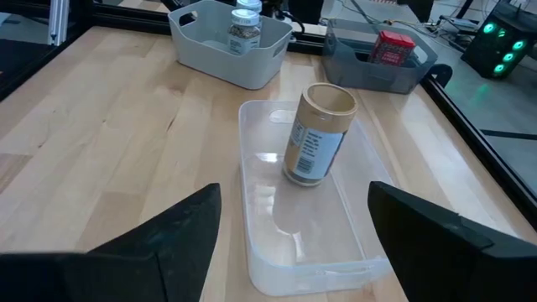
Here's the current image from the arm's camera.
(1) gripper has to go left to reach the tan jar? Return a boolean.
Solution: false
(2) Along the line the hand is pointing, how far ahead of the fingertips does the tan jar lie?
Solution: approx. 169 millimetres
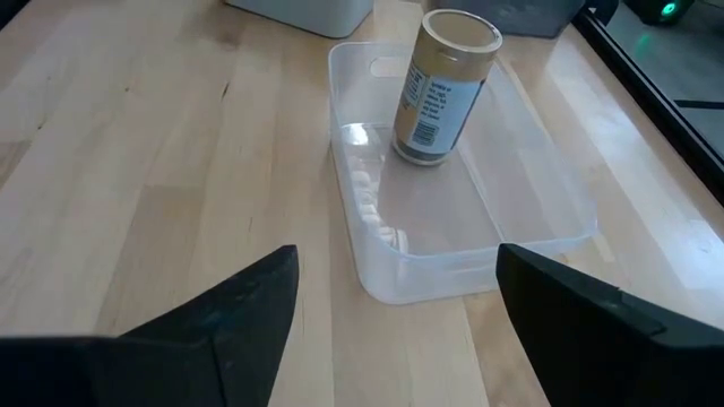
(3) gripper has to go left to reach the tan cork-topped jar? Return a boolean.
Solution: false
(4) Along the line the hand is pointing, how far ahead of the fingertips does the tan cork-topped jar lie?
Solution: approx. 176 millimetres
